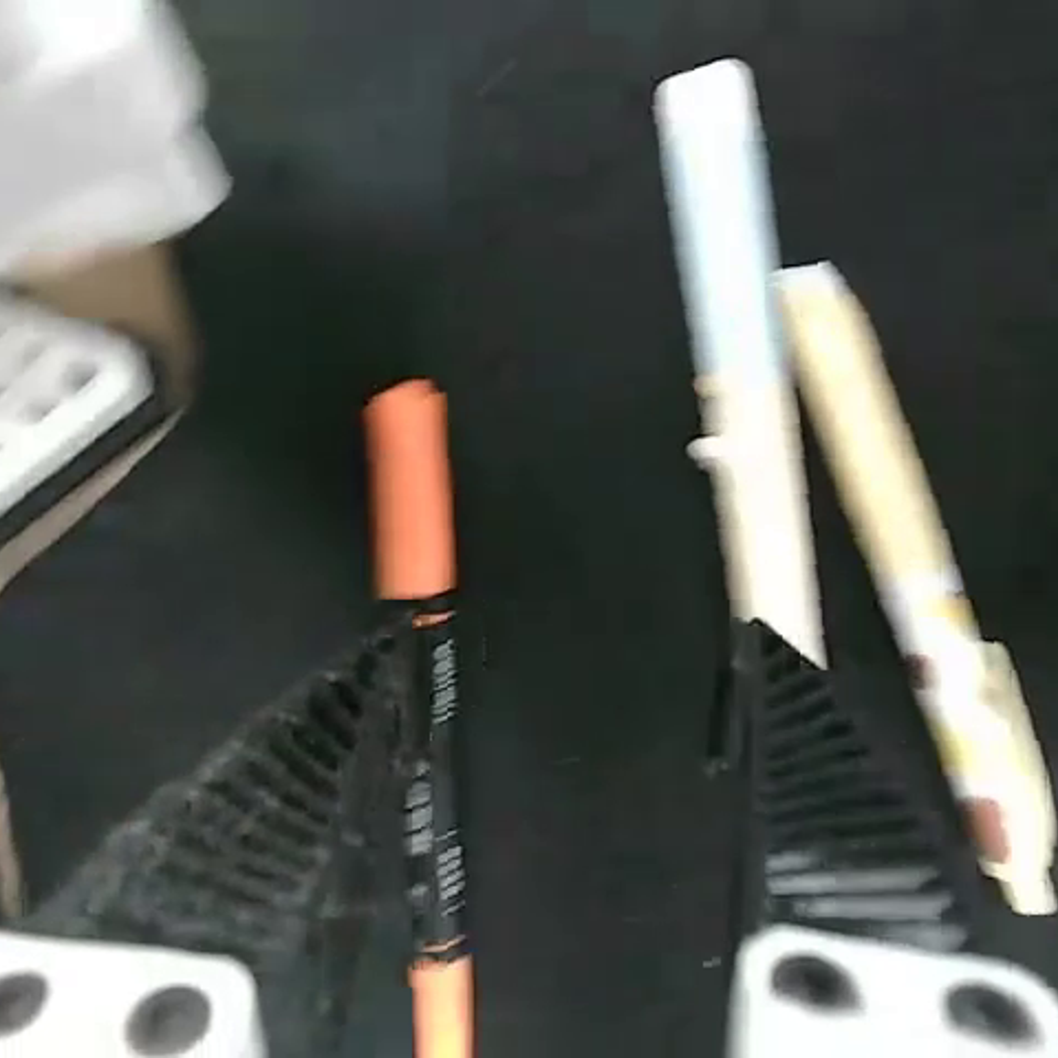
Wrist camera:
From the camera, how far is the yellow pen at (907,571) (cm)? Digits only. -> 21.1
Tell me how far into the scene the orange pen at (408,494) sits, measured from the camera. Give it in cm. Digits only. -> 19.6
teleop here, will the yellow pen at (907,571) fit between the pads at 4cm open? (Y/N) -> Y.
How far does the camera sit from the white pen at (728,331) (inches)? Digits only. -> 8.3
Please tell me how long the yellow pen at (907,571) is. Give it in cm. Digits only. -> 15.2
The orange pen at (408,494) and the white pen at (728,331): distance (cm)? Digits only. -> 7.7
